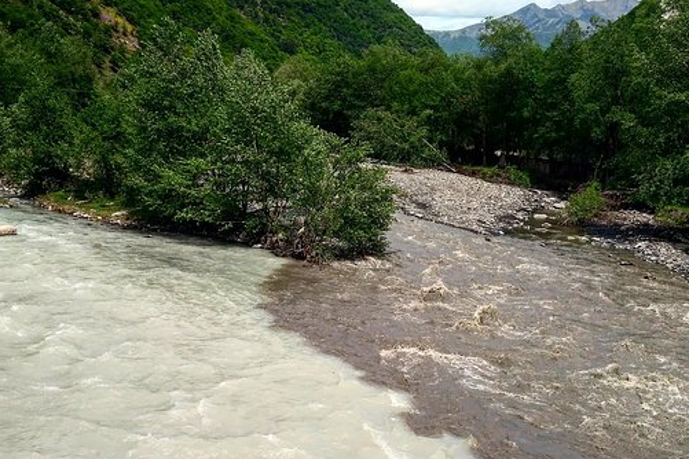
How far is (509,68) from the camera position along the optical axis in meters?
63.2

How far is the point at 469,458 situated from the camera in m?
11.2

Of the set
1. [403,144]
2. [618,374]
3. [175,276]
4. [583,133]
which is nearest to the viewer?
[618,374]

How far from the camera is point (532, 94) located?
202 feet

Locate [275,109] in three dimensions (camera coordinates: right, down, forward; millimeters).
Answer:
(-2876, -5077, 27283)

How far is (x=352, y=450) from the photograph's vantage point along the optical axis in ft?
36.8

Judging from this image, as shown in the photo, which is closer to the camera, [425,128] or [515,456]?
[515,456]

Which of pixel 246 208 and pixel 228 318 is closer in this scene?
pixel 228 318

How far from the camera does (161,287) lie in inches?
799

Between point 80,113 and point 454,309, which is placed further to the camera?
point 80,113

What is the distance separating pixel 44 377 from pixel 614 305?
17286 mm

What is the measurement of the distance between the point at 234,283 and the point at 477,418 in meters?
11.1

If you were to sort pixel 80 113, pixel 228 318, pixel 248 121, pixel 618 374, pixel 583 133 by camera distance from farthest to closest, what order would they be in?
pixel 583 133
pixel 80 113
pixel 248 121
pixel 228 318
pixel 618 374

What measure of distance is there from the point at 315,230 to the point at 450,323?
8.84 meters

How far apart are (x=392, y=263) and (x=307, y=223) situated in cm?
382

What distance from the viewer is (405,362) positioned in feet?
51.2

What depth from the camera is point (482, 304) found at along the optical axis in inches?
815

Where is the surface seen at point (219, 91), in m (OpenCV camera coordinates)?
(-5.98, -6.64, 31.30)

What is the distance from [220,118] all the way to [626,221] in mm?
26584

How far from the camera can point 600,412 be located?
43.3 ft

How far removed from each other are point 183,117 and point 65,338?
1667 centimetres

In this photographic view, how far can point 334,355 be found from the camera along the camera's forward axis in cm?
1592

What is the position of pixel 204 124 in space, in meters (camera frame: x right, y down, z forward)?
(-6.32, -4.76, 29.48)
